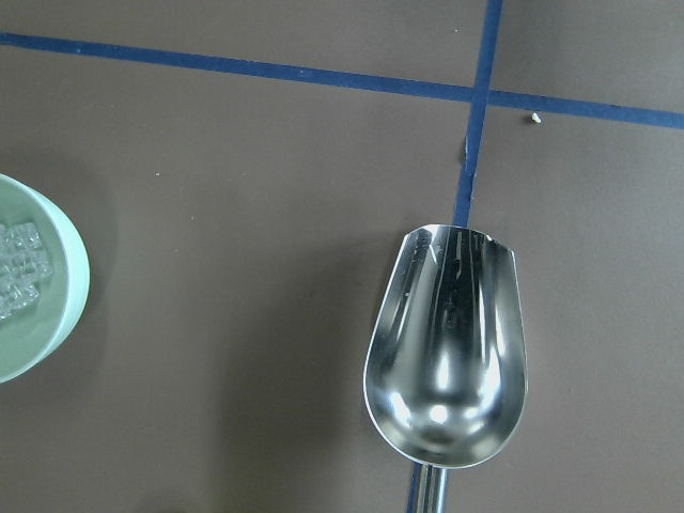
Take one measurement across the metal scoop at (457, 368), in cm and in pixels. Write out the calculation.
Physical span ≈ 9.8 cm
Edges: (366, 368), (525, 368)
Span in the image = 525 − 366 = 159 px
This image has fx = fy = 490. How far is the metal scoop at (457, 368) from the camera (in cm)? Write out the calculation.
Depth = focal length × physical span ÷ span in the image = 490 × 9.8 ÷ 159 = 30.2 cm
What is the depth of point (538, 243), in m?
0.331
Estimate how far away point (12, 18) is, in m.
0.360
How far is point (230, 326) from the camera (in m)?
0.349
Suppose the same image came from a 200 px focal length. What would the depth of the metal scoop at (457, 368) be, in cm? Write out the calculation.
Depth = focal length × physical span ÷ span in the image = 200 × 9.8 ÷ 159 = 12.3 cm
